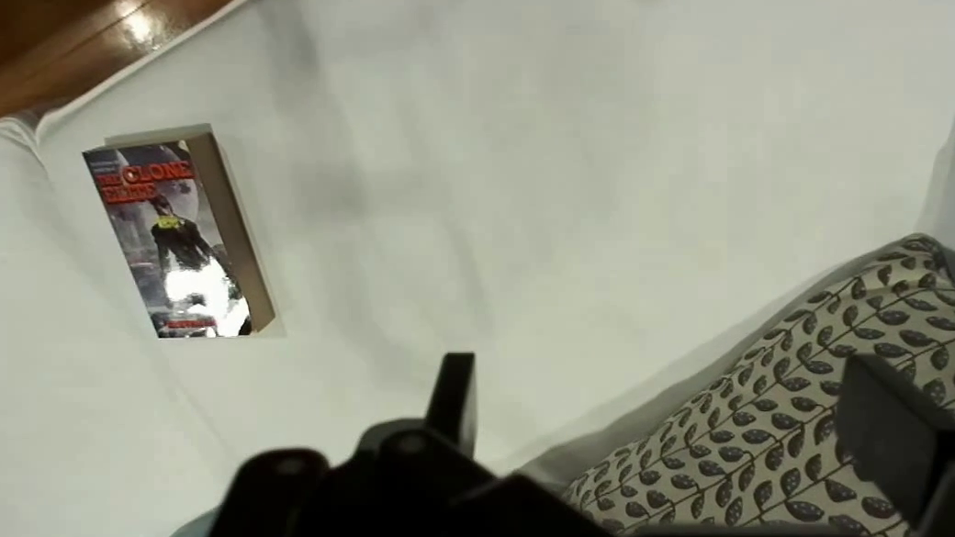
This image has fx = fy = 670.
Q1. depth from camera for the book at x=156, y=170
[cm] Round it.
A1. 53

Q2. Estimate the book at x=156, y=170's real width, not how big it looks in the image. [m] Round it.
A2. 0.10

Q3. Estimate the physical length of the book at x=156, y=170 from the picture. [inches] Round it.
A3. 7

